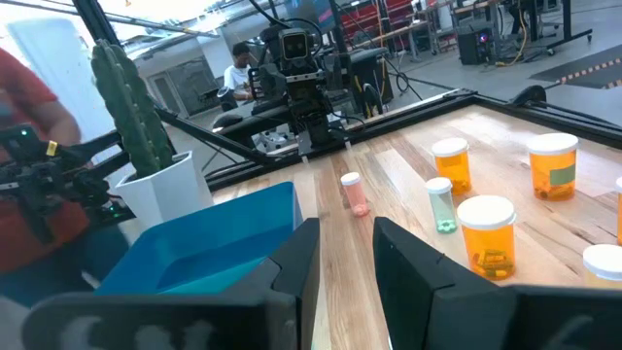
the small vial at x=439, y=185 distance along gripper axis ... 23.1 cm
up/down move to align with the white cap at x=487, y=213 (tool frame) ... Down 6.9 cm
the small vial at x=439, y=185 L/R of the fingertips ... Right
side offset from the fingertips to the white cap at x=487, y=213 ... Right 13.9 cm
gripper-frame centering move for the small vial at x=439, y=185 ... Right 12.8 cm, down 7.4 cm
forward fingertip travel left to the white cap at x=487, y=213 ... 15.0 cm
